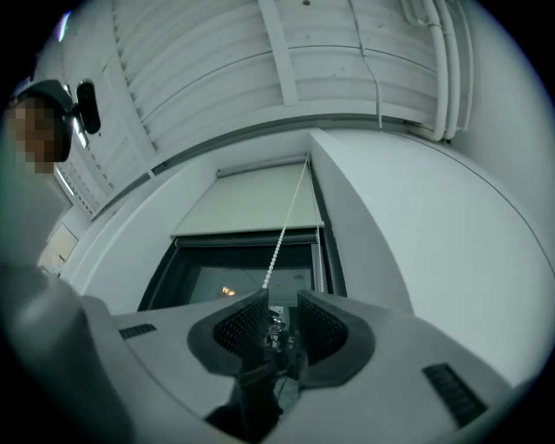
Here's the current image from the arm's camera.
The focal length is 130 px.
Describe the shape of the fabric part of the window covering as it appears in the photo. It looks like a flat, four-sided panel with a straight bottom edge.
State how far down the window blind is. Partly lowered
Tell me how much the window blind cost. I can't tell the blind's cost, since the photo shows no price.
Depth to the blind located at (251, 204), please. A rough figure will do. Say it as you would aloud. sixty-three centimetres
